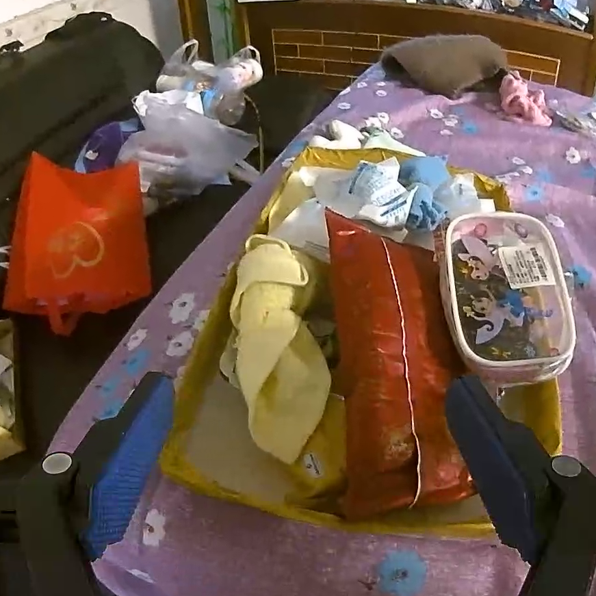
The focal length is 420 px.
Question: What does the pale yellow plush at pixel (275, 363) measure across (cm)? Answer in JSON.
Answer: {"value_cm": 4.9}

